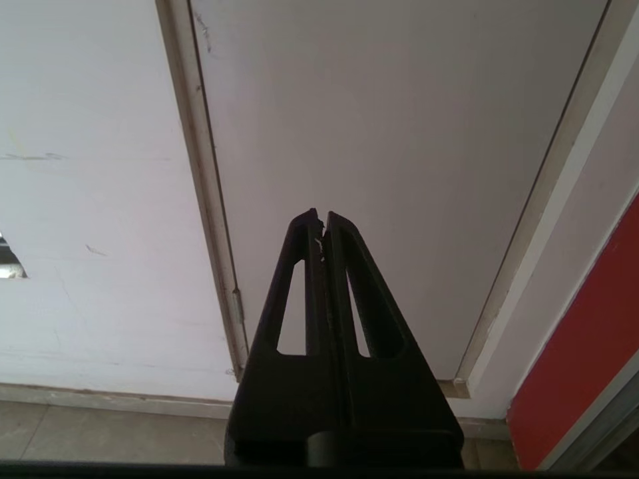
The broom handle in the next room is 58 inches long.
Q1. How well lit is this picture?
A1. It is rather dim, with the left side brighter than the middle.

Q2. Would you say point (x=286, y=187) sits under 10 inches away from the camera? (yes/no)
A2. no

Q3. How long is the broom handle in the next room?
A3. 58 inches

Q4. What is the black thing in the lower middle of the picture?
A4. The gripper's fingers

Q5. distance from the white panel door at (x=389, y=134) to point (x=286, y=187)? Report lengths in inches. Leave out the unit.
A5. 7.4

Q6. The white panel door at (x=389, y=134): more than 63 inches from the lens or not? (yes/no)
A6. no

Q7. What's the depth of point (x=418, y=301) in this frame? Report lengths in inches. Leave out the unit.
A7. 35.7

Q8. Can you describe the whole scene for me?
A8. A black gripper points toward a plain, pale door set in a frame with a light-coloured wall to its left. There is a red panel on the right, and a strip of tiled floor shows along the bottom.

